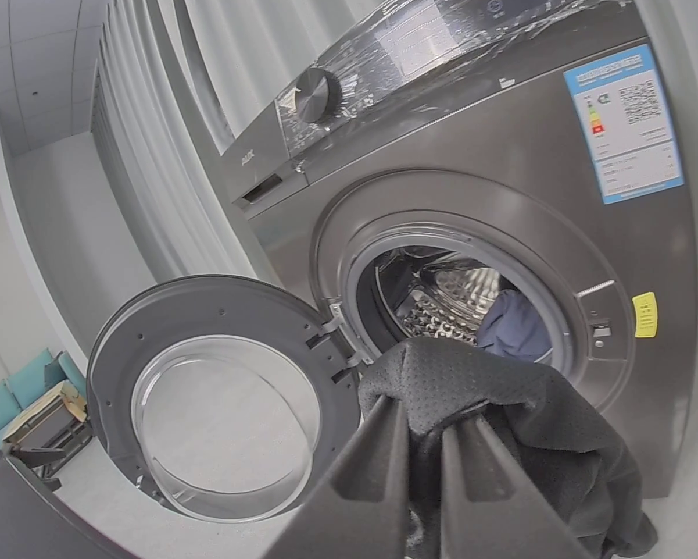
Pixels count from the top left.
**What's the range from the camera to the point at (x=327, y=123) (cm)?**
30.0 centimeters

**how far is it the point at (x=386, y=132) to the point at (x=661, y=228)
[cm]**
26.4 centimeters

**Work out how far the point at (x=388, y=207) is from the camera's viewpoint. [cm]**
33.3 centimeters

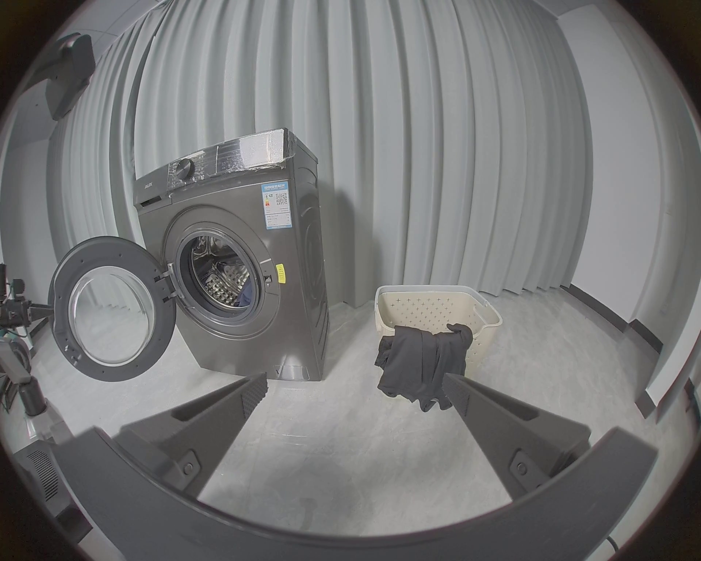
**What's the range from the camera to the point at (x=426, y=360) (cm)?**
44.7 centimeters

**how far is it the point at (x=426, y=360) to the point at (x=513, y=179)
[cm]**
125.1 centimeters

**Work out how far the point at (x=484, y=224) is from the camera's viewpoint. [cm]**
99.3 centimeters

